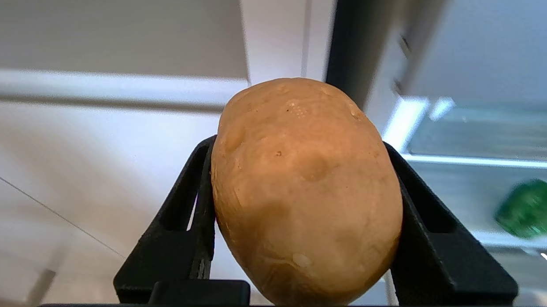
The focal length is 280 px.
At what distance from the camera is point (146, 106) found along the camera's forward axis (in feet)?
1.027

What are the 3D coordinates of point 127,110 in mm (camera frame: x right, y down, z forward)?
(-162, -48, 312)

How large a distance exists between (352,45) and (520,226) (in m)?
0.399

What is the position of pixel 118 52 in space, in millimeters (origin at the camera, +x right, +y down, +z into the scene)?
(-158, -103, 285)

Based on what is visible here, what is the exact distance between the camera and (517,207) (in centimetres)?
41.3

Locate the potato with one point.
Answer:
(304, 189)

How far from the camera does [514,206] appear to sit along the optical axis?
0.417m

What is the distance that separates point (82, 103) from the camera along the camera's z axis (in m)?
0.318

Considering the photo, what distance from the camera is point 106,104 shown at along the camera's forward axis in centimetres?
31.5

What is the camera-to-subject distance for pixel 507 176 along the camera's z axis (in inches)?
16.61

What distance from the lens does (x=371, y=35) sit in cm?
21.8

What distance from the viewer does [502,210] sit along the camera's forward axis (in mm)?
438

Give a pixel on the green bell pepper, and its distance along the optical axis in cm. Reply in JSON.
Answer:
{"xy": [527, 210], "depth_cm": 40.0}
